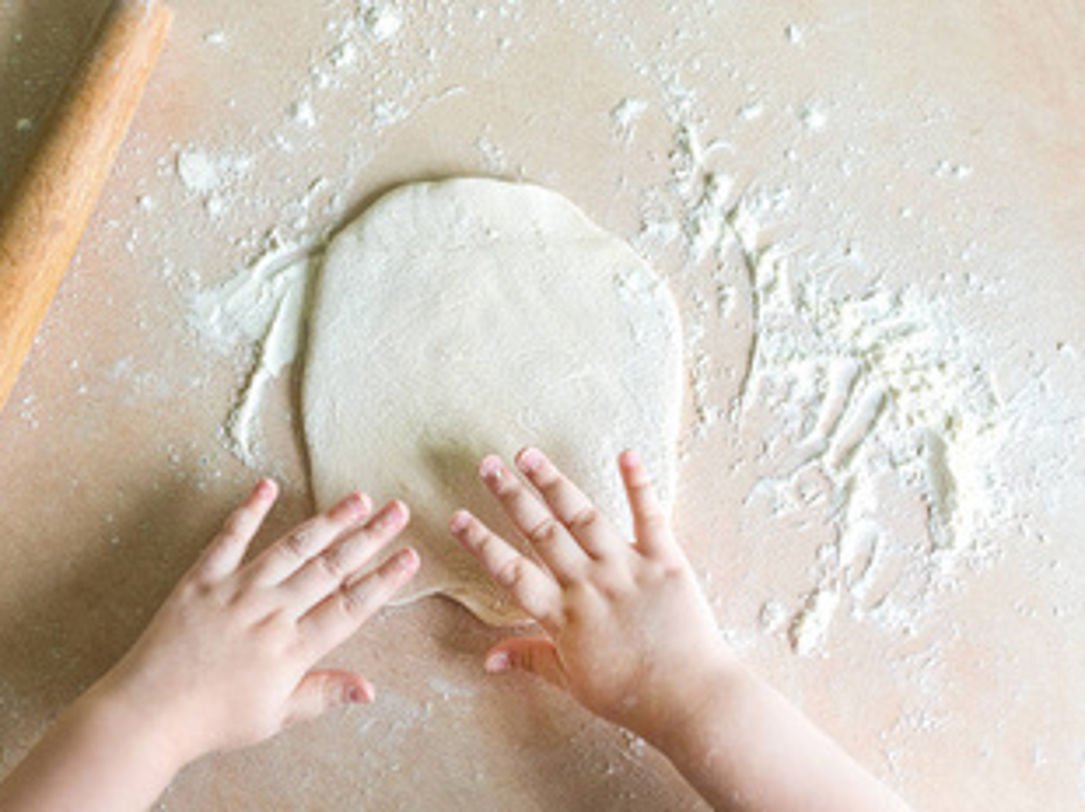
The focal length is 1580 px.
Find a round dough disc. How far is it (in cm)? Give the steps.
Pixel: (484, 362)
Opposite edges: (313, 481), (635, 257)
Apparent size = sqrt((635 - 313)^2 + (481 - 257)^2) = 392 px
Real size ≈ 13.4 cm
Depth = focal length * real size / apparent size = 1580 * 13.4 / 392 = 54.0 cm
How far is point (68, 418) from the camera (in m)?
0.546
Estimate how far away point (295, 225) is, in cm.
55.2
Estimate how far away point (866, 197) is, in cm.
55.6
